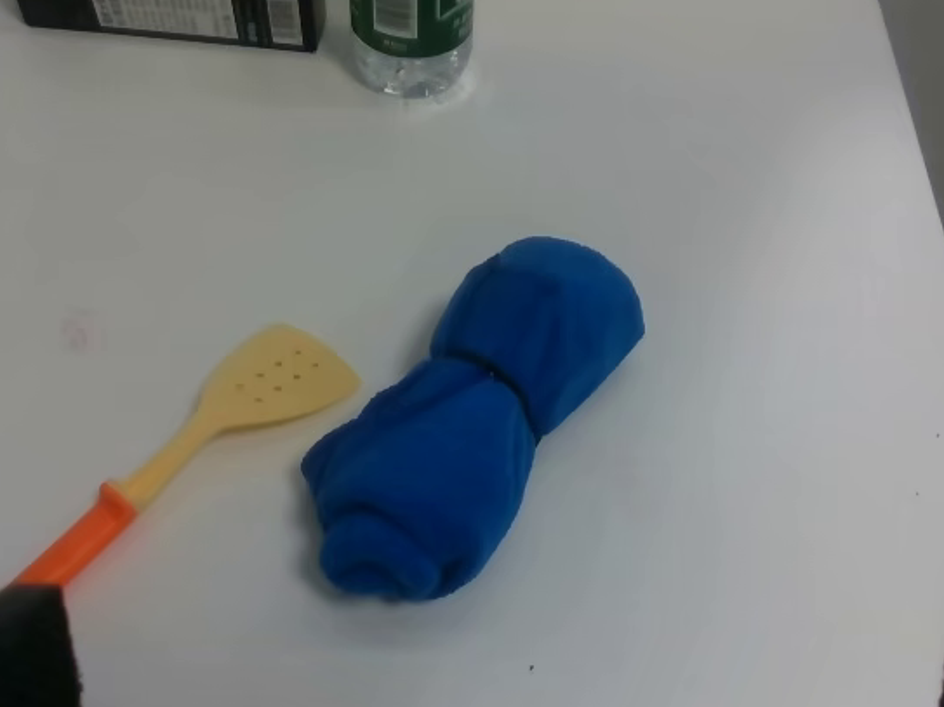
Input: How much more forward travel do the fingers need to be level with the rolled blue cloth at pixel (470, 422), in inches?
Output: 9.4
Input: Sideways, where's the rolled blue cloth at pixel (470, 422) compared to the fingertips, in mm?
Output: 14 to the left
